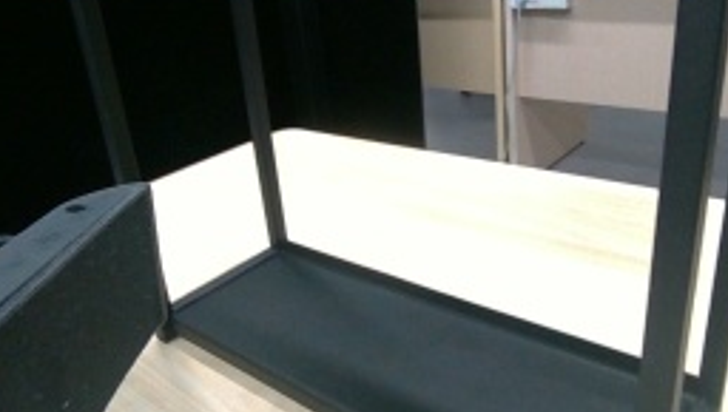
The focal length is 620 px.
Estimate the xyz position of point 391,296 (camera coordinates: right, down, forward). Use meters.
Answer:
(0.010, 0.033, 0.228)

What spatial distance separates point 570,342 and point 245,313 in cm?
11.2

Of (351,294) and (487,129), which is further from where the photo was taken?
(487,129)

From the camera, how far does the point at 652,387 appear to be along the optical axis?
10.2 centimetres

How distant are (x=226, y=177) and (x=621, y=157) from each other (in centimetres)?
170.4

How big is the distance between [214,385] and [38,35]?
119.0cm

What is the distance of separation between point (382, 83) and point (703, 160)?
144.5 centimetres

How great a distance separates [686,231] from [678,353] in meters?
0.02

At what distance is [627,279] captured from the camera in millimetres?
254

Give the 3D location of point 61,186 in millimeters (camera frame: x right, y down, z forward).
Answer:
(-607, -42, 1272)

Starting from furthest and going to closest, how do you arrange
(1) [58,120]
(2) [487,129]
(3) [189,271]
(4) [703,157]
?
(2) [487,129], (1) [58,120], (3) [189,271], (4) [703,157]

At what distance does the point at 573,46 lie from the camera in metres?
1.43

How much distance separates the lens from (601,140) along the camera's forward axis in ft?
6.60

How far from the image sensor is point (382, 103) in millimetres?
1521

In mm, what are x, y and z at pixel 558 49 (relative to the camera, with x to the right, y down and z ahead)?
(474, -380, 1457)

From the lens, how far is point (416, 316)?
21.5 cm

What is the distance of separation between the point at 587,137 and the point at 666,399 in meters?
2.09

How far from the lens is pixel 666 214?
9.0 cm

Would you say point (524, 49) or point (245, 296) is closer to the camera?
point (245, 296)

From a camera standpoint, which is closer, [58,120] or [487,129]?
[58,120]

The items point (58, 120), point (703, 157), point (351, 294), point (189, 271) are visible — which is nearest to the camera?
point (703, 157)

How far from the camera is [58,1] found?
118.7cm

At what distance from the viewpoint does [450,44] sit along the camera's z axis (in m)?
1.66
